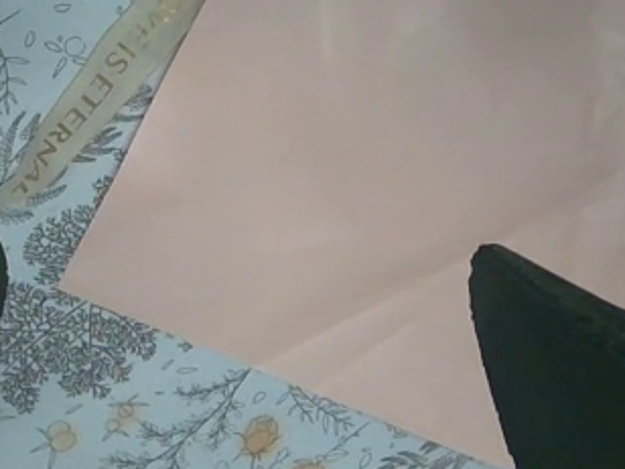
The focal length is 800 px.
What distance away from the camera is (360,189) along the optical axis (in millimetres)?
370

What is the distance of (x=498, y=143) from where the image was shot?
38.8 cm

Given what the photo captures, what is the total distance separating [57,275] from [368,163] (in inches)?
5.77

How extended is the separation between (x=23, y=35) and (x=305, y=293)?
169 mm

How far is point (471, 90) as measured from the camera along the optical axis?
375 millimetres

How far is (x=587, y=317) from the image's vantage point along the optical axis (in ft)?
0.354

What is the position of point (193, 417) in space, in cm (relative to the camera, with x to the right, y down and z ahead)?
(-5.6, 8.5, 37.7)

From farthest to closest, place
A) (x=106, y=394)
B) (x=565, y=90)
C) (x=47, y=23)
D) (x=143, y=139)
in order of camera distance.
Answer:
(x=565, y=90) > (x=106, y=394) > (x=143, y=139) > (x=47, y=23)

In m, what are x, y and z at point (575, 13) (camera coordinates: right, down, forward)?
(0.125, -0.106, 0.382)

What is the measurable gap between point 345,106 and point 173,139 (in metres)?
0.079

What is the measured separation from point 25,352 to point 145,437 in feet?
0.230

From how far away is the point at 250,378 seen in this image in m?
0.381

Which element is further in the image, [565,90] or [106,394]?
[565,90]

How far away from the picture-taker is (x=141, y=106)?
0.326 m

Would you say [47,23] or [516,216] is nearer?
[47,23]

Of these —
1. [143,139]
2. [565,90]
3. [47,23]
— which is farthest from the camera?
[565,90]

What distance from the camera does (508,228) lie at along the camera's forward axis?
0.405m

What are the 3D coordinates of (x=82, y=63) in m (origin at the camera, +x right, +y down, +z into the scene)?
(-0.094, -0.069, 0.314)

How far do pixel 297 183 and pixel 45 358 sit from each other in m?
0.134

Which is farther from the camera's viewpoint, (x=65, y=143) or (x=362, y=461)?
(x=362, y=461)

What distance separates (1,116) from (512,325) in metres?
0.244

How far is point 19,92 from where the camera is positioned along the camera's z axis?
1.011ft

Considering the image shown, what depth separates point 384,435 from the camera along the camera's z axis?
1.366ft
